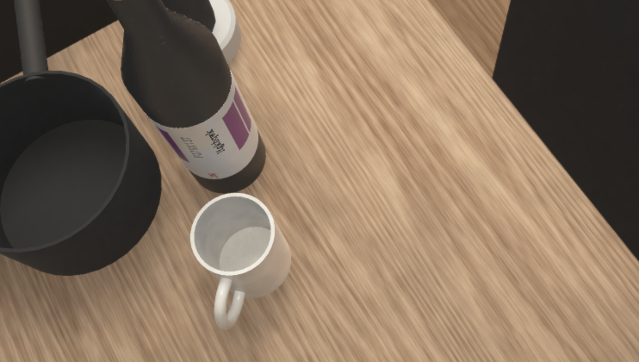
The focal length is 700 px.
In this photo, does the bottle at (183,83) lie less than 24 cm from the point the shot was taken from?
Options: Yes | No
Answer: No
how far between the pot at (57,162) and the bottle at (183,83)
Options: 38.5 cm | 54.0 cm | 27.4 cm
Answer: 27.4 cm
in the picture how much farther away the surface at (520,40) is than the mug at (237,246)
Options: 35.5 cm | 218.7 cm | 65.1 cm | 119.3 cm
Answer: 65.1 cm
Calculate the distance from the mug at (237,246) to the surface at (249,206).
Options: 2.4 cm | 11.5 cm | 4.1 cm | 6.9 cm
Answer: 6.9 cm
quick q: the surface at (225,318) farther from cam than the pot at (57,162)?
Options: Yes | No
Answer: No
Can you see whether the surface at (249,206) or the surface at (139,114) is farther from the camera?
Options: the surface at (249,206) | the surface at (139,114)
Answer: the surface at (139,114)
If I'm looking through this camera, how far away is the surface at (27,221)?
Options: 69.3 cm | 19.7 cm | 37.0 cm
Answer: 69.3 cm
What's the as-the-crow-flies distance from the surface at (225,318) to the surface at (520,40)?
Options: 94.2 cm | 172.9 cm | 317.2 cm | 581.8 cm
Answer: 94.2 cm
